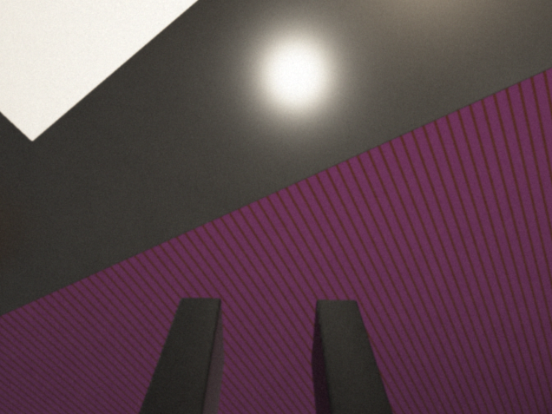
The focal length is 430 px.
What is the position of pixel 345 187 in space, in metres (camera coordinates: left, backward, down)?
(-0.216, -1.322, -0.059)

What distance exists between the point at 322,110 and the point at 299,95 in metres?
0.028

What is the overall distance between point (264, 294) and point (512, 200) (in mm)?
879

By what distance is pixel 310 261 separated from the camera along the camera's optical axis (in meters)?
1.465

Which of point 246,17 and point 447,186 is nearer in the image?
point 246,17

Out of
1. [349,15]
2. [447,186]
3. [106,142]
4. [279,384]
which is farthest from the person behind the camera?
[279,384]

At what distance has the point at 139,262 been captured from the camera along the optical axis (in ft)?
4.793

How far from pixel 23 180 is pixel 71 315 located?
50.09 inches

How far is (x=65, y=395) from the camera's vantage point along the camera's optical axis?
1.813 m

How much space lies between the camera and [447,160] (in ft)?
4.191

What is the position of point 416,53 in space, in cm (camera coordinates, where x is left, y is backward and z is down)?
(-13.7, -41.6, -15.0)

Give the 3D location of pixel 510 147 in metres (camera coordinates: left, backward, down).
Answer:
(-0.692, -1.258, -0.176)

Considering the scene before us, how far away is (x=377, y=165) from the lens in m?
1.284

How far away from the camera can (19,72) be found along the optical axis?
420 millimetres

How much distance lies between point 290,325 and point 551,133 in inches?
41.91

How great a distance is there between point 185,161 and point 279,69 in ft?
0.468

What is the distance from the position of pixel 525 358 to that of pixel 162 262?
1.479 meters

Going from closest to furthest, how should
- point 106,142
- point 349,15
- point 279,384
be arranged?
point 349,15
point 106,142
point 279,384

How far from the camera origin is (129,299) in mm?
1544

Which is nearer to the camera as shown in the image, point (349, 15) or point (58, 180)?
point (349, 15)

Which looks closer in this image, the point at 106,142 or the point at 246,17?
the point at 246,17

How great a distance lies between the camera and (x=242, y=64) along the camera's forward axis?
0.420 meters

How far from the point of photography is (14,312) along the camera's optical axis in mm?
1573
